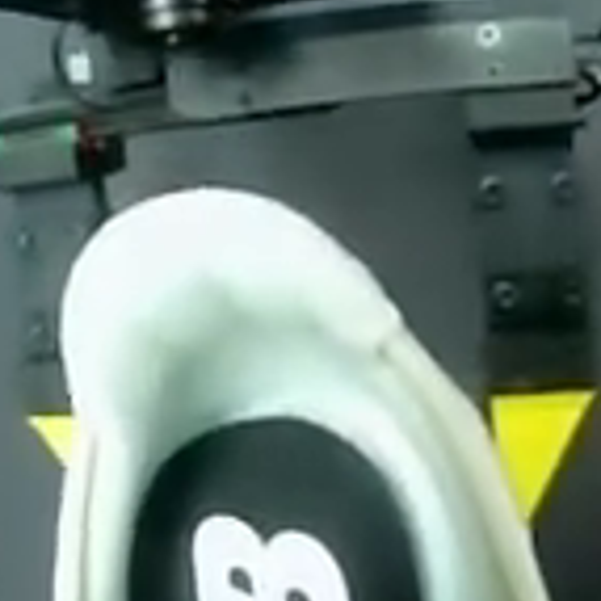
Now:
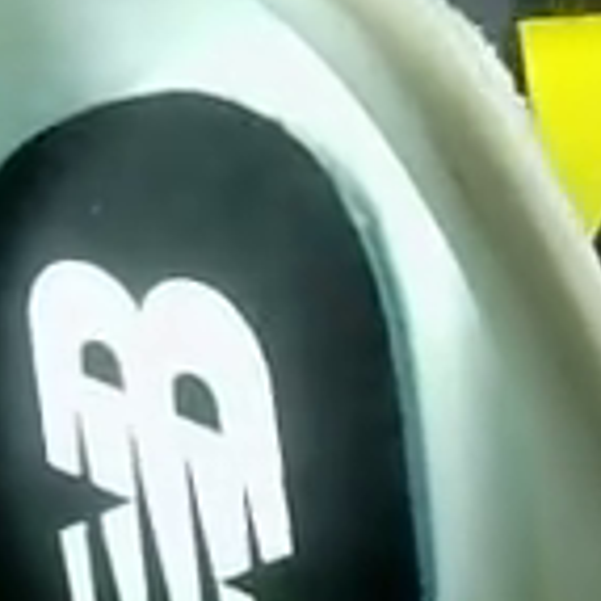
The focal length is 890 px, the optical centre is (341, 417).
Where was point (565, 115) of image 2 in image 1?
[519, 452]
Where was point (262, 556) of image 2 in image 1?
out of view
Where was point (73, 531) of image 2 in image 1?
out of view
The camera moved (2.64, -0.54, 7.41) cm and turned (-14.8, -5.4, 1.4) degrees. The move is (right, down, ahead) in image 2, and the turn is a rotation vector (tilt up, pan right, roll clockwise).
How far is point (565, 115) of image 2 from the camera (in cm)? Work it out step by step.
Match in image 1: (519, 452)
Lens distortion: too large to triangulate
Depth ≈ 9.0 cm
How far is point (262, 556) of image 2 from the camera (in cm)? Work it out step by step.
Match in image 1: out of view, so can't triangulate
Depth ≈ 10.9 cm
